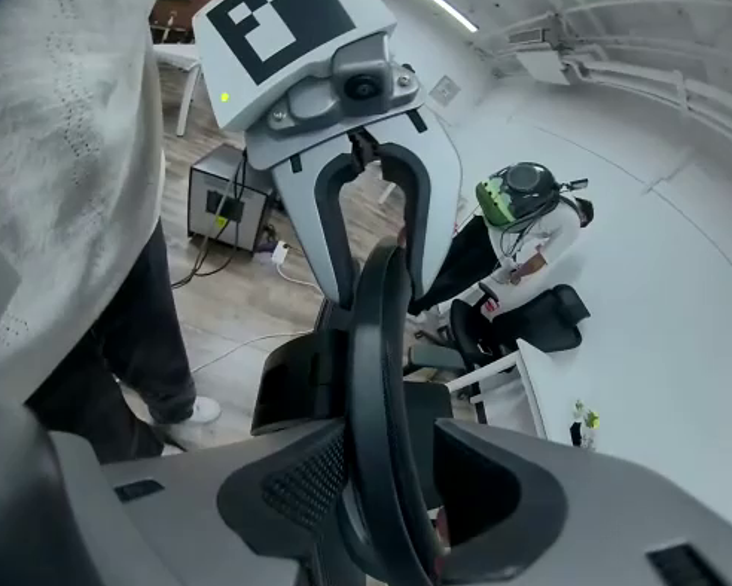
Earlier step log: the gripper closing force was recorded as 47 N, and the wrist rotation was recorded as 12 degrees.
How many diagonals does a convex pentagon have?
A convex pentagon has five diagonals.
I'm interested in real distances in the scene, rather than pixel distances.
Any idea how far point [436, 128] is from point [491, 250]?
About 5.1 ft
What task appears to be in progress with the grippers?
The grippers appear to be holding or handling a black, curved, padded object.
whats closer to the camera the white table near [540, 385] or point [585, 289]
The white table near [540, 385]
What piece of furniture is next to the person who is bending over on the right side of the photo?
A black office chair.
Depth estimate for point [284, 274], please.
About 5.4 ft
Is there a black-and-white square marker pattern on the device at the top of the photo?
Yes, there is.
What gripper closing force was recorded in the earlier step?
47 N.
